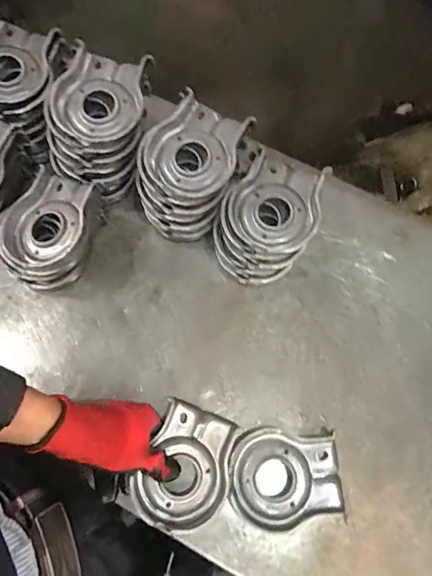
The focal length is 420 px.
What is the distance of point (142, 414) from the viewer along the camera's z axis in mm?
425

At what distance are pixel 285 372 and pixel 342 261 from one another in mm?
168

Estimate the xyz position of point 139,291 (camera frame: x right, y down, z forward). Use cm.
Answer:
(-9.8, 0.5, 53.9)

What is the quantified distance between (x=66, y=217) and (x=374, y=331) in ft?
1.32

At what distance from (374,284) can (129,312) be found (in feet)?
1.05

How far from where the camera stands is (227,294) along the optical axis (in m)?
0.54

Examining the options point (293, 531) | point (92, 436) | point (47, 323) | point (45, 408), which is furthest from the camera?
point (47, 323)

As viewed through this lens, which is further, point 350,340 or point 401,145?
point 401,145

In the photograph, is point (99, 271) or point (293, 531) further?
point (99, 271)

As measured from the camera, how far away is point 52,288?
0.54 m

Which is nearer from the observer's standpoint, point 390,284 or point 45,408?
point 45,408

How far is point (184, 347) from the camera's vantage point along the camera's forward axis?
521mm

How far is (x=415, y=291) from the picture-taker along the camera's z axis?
1.799 feet

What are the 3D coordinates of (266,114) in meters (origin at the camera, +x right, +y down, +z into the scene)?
(0.211, -0.719, 1.751)

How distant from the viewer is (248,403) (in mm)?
504

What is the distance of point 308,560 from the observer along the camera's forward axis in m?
0.45

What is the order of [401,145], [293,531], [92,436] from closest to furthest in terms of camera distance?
[92,436]
[293,531]
[401,145]

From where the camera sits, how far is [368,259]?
561mm

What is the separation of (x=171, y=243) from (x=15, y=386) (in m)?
0.28

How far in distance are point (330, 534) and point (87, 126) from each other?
0.54 meters

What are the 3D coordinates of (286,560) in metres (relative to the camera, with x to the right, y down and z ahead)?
(0.076, 0.293, 0.453)

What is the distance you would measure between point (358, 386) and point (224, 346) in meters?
0.17

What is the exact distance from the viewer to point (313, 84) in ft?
5.35
